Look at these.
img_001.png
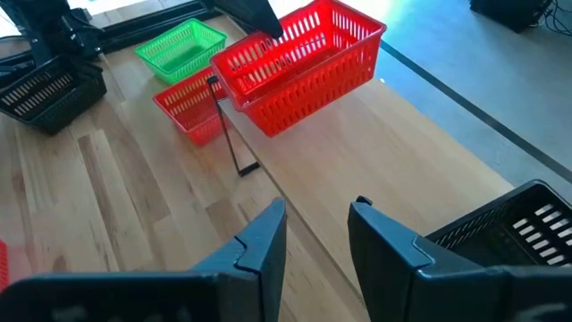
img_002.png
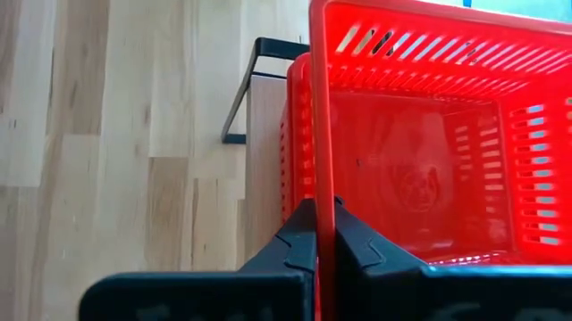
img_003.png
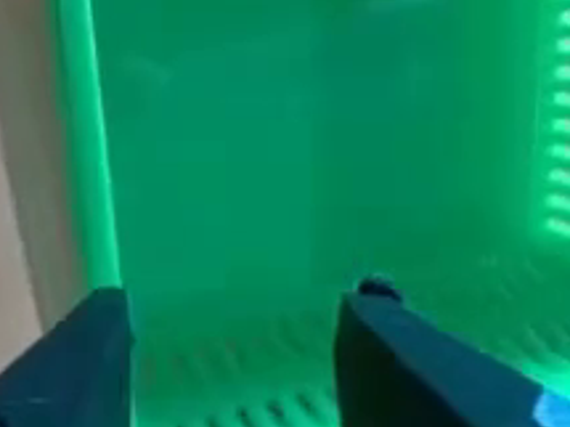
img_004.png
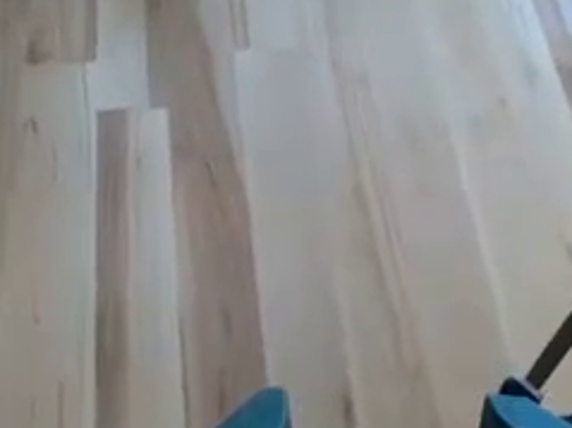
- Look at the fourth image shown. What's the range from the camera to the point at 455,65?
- 21.6 inches
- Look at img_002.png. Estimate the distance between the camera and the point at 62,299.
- 10.3 inches
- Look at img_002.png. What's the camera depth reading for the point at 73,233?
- 10.6 inches
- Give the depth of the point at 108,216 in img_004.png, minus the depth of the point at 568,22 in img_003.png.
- 8.5 inches
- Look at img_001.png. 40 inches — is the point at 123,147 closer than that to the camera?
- yep
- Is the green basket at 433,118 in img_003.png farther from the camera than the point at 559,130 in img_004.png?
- nope
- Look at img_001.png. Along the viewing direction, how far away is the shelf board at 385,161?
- 12.2 inches
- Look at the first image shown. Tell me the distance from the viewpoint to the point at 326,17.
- 13.3 inches
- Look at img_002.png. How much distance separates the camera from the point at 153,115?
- 11.9 inches
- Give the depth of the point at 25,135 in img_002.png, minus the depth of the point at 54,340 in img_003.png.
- 7.0 inches
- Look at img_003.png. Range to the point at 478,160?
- 9.9 inches
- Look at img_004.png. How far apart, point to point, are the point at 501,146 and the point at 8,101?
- 12.4 inches
